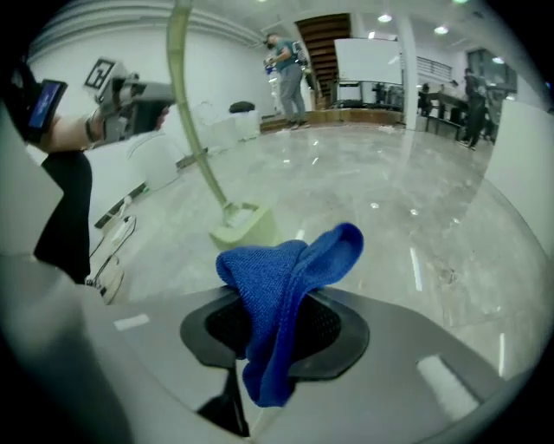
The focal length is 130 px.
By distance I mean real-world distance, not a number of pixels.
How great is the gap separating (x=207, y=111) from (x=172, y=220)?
6.130 feet

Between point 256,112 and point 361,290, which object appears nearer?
point 361,290

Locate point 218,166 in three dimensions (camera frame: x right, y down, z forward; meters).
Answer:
(-0.456, -0.377, 0.927)

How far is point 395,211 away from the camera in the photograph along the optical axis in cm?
26.4

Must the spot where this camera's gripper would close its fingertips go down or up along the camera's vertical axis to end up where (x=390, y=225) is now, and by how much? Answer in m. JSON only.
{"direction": "up", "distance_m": 0.030}

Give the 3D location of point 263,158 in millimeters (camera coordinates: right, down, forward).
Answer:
(-92, -377, 815)

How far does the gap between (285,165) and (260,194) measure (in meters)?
0.274

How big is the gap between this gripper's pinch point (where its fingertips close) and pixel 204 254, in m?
0.249

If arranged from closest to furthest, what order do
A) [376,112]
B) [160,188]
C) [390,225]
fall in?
1. [390,225]
2. [160,188]
3. [376,112]

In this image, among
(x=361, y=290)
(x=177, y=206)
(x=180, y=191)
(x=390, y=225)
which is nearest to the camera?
(x=361, y=290)

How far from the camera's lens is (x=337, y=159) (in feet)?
1.873

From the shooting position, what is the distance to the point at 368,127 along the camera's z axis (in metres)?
1.435

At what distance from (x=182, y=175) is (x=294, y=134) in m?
1.308

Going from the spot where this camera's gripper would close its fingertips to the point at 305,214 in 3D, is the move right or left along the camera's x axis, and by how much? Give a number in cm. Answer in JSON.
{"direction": "right", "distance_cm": 7.9}

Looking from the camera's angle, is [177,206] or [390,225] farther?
[177,206]

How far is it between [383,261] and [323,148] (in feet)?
2.515

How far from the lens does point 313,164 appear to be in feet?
1.875

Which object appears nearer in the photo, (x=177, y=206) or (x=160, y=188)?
(x=177, y=206)

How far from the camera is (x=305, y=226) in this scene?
293 millimetres

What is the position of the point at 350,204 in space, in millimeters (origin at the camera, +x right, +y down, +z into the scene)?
(192, -30, 319)

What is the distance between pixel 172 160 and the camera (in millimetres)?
996

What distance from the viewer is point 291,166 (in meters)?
0.603

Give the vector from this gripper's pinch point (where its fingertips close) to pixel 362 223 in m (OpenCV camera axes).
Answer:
(0.197, -0.036, 0.157)

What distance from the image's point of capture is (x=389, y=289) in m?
0.151

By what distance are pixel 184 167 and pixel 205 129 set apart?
1.922 ft

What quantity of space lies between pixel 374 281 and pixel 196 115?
2.247m

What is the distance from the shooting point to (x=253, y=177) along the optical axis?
23.25 inches
